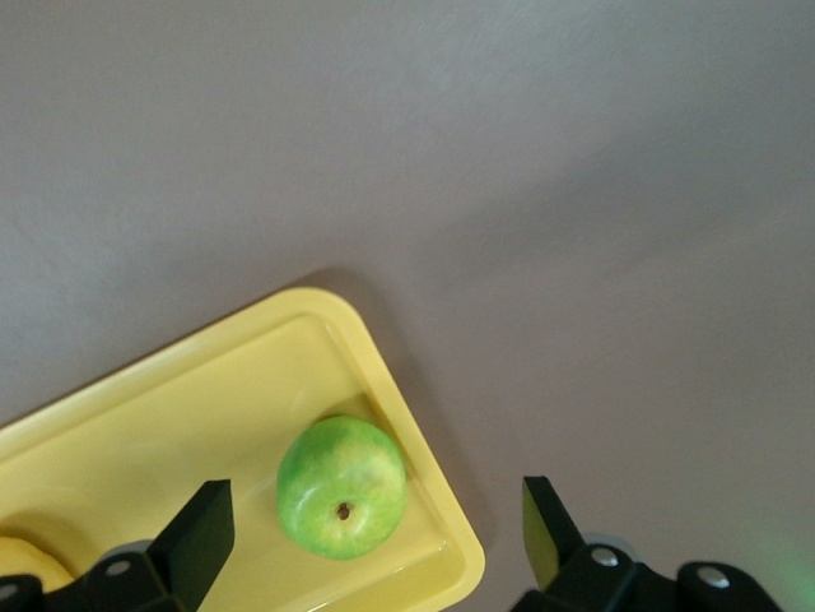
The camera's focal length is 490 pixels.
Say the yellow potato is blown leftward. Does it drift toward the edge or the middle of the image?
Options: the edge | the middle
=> the edge
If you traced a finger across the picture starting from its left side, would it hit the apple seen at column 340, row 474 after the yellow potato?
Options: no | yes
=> yes
